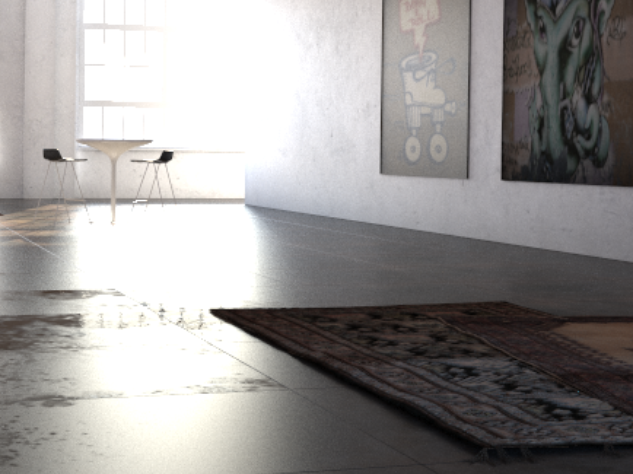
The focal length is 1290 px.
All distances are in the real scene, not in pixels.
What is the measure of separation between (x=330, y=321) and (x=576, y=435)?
8.30 feet

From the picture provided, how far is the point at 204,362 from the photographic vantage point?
5.01 meters

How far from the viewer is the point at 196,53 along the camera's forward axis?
22515 mm

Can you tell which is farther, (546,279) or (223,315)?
(546,279)

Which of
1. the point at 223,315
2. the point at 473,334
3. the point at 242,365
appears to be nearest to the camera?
the point at 242,365

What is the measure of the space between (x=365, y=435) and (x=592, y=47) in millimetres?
7457

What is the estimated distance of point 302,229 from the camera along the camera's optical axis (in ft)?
45.1

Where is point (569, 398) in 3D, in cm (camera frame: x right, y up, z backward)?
(82, -52, -425)

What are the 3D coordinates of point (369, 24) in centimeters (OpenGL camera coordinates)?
(63, 252, -1522)

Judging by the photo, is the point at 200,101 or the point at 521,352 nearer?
the point at 521,352

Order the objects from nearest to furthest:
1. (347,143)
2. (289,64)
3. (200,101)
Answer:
(347,143)
(289,64)
(200,101)

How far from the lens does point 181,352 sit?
5.26m

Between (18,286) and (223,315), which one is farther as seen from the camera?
(18,286)

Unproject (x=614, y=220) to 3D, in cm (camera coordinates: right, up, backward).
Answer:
(236, 13, -1037)

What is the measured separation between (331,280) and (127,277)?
1.31m

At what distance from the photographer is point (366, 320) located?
623 centimetres

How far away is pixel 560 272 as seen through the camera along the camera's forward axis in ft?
30.1

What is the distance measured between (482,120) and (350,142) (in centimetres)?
354

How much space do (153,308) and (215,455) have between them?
3.26 metres

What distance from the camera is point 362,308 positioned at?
6775 millimetres

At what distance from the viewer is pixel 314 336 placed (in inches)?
222

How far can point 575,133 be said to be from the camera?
35.7 feet

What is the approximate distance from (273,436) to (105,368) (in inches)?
50.8
